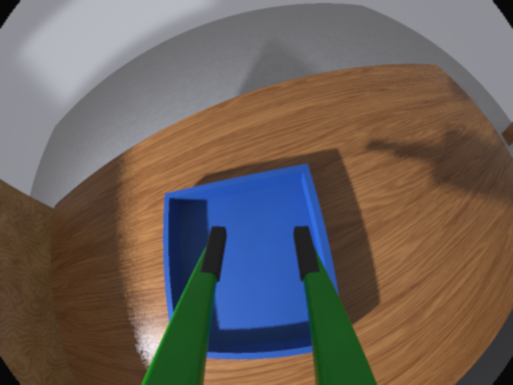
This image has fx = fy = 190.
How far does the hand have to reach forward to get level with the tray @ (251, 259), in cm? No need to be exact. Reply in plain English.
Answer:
Measured along the approach axis, the fingertips are short of the tray @ (251, 259) by 4 centimeters.
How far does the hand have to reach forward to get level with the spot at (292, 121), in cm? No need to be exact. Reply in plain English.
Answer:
Measured along the approach axis, the fingertips are short of the spot at (292, 121) by 18 centimeters.
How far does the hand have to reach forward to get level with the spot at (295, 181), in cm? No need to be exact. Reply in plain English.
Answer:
Measured along the approach axis, the fingertips are short of the spot at (295, 181) by 10 centimeters.
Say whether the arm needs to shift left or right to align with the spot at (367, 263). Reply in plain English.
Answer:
To line up with the spot at (367, 263), the gripper must shift right.
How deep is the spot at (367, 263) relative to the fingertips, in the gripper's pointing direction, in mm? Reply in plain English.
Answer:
Depth-wise, along the approach, the spot at (367, 263) lies in front of the fingers by 17 millimeters.
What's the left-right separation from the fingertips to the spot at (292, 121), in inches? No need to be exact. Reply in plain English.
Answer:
Lining my fingers up with the spot at (292, 121) takes a sideways move of 2 inches right.
